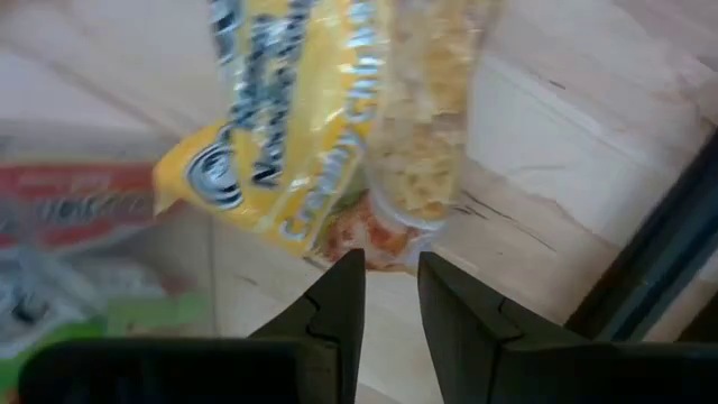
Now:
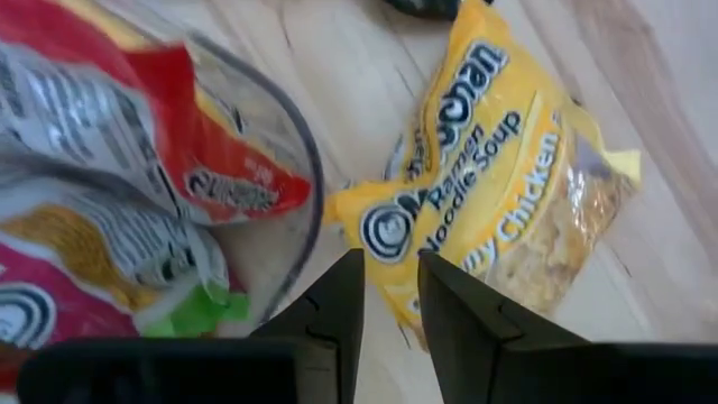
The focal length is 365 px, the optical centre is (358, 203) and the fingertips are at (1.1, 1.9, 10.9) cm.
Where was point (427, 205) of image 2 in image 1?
[240, 130]
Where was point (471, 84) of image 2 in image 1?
out of view
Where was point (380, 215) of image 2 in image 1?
[204, 163]
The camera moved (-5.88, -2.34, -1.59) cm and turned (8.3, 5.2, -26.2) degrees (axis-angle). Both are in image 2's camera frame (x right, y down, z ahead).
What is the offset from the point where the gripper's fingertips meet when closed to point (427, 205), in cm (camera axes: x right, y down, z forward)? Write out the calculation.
Match in image 1: (240, 130)
Lens distortion: small
Without the rotation = (240, 130) rotated by (-8.3, -5.2, 26.2) degrees = (240, 129)
Disparity in x = 240 - 427 = -187 px
Pixels from centre = 240 - 358 = -118 px
Depth = (focal length × move right - pixels from centre × move ahead) / disparity = (365 × (-5.88) - (-118) × (-1.59)) / (-187) = (-2146.2 - 187.62) / (-187) = -2333.82 / (-187) = 12.5 cm
Right of the camera = (x - centre x) × depth / focal length = (427 - 358) × 12.5 / 365 = 2.4 cm
Down from the camera = (y - centre y) × depth / focal length = (205 - 203) × 12.5 / 365 = 0.1 cm
Offset = (right, down, depth) - fingertips = (2.4, 0.1, 12.5) - (1.1, 1.9, 10.9) = (1.3, -1.8, 1.6) cm
Between the fingers? no
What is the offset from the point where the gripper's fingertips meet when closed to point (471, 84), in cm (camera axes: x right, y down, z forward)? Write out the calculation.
Match in image 1: out of view, so can't triangulate
Depth by eye ≈ 13.6 cm
Right of the camera = (x - centre x) × depth / focal length = (471 - 358) × 13.6 / 365 = 4.2 cm
Down from the camera = (y - centre y) × depth / focal length = (84 - 203) × 13.6 / 365 = -4.4 cm
Offset = (right, down, depth) - fingertips = (4.2, -4.4, 13.6) - (1.1, 1.9, 10.9) = (3.1, -6.3, 2.7) cm
Between the fingers? no
